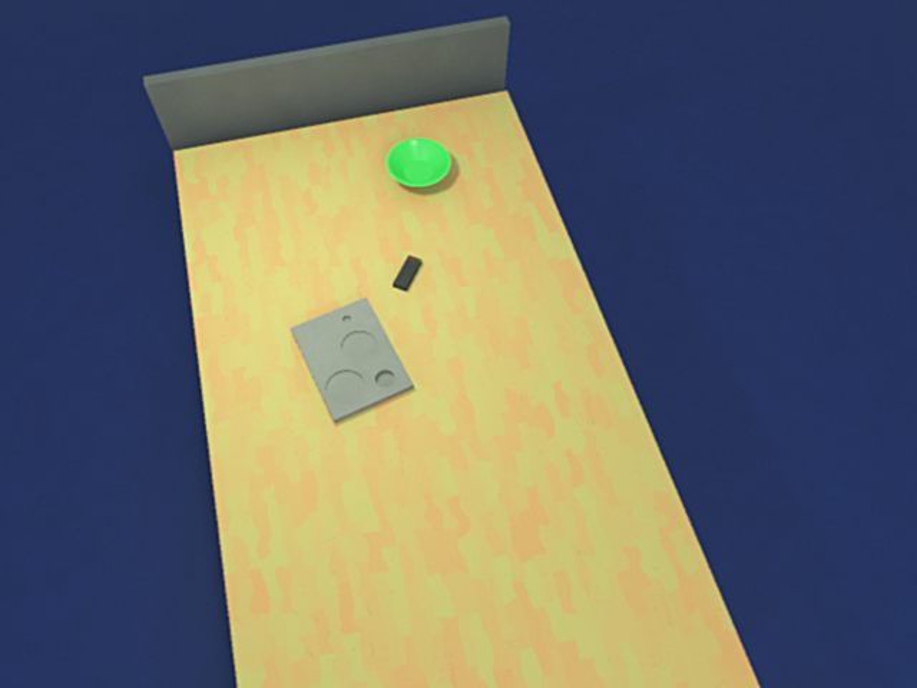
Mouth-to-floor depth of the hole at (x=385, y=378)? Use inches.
0.3
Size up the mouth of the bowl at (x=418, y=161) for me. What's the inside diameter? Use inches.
3.7
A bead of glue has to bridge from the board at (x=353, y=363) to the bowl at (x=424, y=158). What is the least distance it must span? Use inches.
8.2
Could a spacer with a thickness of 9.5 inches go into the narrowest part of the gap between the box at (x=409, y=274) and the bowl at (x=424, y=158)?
No.
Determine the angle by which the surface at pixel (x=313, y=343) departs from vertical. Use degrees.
90
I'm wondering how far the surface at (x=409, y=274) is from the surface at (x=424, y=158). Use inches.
9.2
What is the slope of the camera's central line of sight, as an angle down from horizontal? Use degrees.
60
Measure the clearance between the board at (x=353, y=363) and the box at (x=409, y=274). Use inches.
1.8
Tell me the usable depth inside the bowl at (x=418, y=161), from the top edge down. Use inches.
0.9
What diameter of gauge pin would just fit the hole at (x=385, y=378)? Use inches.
1.1
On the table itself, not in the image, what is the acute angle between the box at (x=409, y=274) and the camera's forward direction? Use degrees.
21
